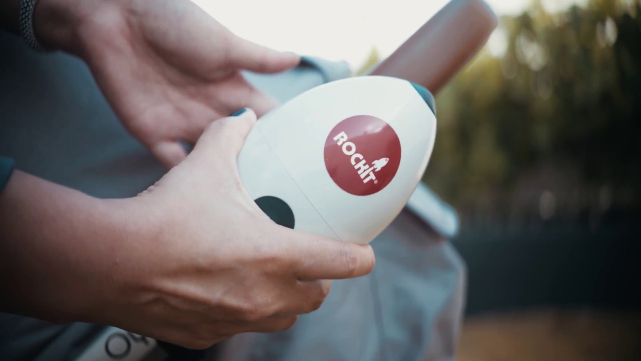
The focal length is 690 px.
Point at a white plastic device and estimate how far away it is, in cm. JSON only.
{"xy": [341, 157], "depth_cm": 37.9}
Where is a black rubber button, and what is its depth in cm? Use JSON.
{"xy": [277, 210], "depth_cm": 38.0}
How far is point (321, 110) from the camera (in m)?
0.39
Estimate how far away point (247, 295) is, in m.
0.34
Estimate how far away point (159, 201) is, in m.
0.33
